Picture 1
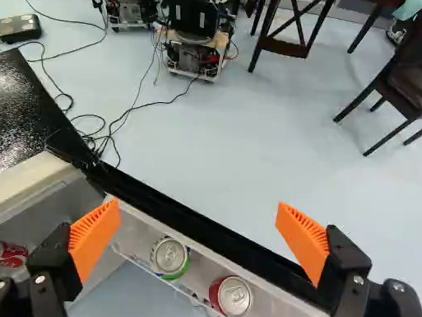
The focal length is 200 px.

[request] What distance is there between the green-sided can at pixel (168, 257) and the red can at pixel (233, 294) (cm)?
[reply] 11.3 cm
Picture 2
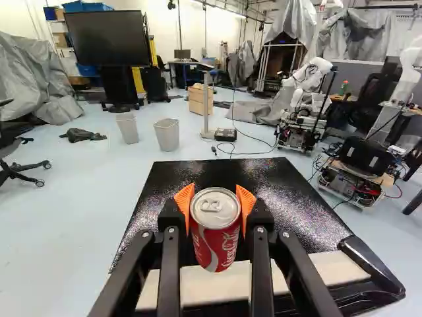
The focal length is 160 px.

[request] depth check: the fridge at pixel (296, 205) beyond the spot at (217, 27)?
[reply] no
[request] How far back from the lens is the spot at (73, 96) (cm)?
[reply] 338.7 cm
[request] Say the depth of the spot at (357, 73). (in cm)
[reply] 247.9 cm
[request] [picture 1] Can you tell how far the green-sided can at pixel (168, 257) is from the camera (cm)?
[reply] 29.5 cm
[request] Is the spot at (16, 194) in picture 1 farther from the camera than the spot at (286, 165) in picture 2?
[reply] no
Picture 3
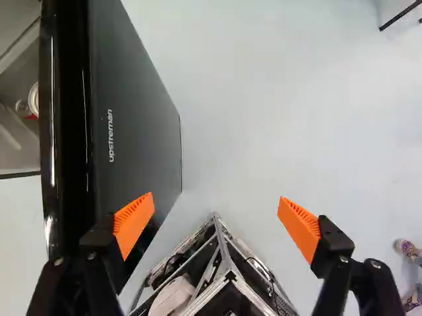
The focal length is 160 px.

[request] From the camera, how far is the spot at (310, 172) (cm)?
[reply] 105.6 cm
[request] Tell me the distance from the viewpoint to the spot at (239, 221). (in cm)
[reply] 100.1 cm
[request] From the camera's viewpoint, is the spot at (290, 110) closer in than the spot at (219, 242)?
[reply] no
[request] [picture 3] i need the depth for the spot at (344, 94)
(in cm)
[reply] 106.5 cm
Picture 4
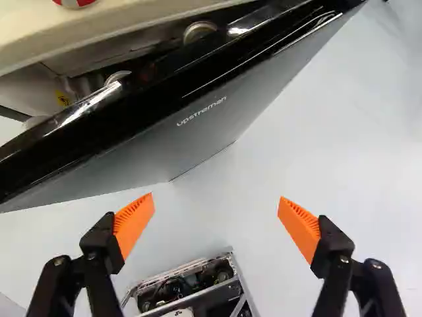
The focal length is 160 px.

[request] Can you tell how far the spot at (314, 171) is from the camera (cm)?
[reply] 100.6 cm
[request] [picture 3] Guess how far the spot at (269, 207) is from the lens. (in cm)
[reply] 102.4 cm
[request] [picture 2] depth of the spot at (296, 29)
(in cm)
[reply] 395.3 cm
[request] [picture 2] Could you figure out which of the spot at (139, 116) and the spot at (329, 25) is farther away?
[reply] the spot at (139, 116)
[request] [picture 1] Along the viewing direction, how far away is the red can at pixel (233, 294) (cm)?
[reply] 29.7 cm
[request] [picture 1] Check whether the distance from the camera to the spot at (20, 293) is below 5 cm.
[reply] no
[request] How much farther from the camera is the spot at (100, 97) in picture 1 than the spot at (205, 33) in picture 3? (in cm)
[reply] 53.5 cm
